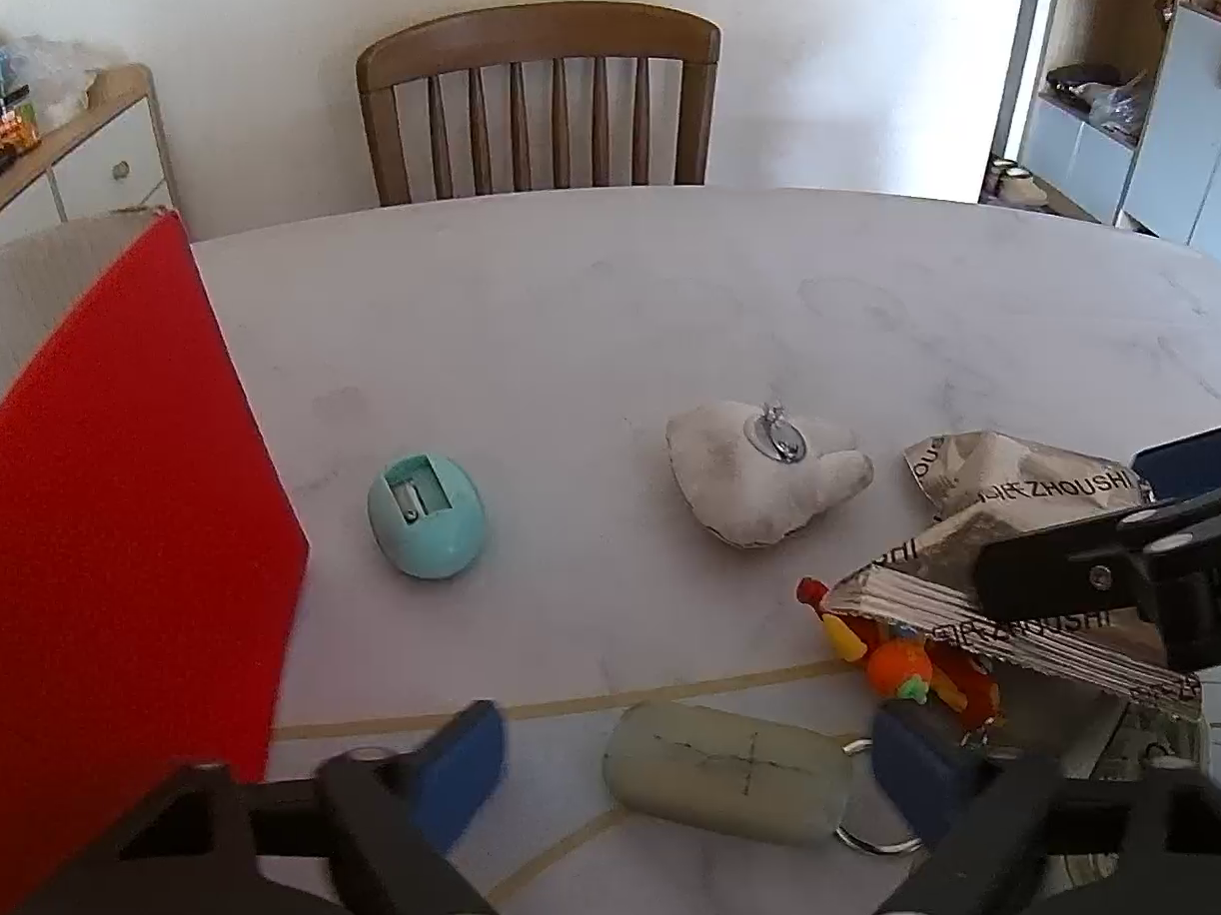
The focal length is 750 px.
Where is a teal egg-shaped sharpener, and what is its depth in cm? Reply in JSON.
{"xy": [427, 513], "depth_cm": 18.5}
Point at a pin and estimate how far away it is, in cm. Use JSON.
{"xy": [761, 468], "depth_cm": 19.4}
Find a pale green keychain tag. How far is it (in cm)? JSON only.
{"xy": [731, 769], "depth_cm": 14.6}
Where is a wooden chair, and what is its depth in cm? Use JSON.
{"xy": [540, 34], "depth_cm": 75.7}
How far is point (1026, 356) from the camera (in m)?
0.289
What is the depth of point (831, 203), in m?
0.378
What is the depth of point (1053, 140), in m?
2.275
